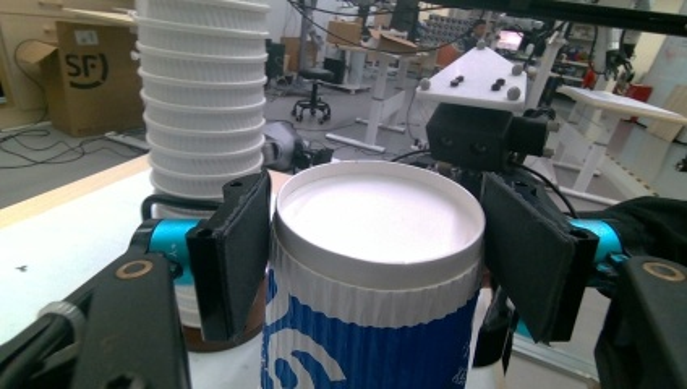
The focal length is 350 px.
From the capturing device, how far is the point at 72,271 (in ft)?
1.086

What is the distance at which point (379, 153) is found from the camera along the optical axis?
2.783 metres

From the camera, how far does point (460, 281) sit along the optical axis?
0.082 meters

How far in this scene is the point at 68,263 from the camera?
34.0 centimetres

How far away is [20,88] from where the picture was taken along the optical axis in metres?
2.144

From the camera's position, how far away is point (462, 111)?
0.183m

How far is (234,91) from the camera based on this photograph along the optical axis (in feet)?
0.697

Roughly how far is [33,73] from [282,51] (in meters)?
2.624

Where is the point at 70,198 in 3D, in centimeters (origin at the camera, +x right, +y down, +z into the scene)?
(-35.1, 0.6, 44.8)

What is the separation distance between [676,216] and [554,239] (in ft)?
1.017

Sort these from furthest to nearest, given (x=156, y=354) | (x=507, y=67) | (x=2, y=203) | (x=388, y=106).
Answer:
1. (x=388, y=106)
2. (x=2, y=203)
3. (x=507, y=67)
4. (x=156, y=354)

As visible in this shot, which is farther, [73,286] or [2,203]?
[2,203]

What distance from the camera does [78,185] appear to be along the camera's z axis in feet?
1.582

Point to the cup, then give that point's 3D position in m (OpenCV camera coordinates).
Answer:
(376,268), at (0.007, 0.016, 0.075)

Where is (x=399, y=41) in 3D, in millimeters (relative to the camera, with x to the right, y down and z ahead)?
(376, -1034, 2372)

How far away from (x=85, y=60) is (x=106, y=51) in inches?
5.22

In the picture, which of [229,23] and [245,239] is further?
[229,23]

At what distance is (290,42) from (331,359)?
15.002ft
